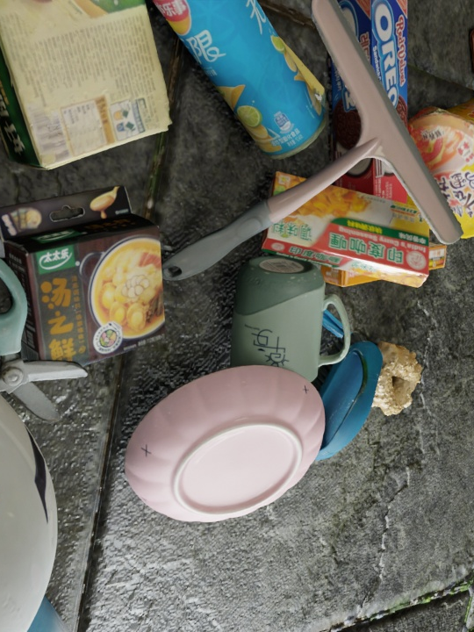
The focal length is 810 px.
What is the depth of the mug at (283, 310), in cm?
75.1
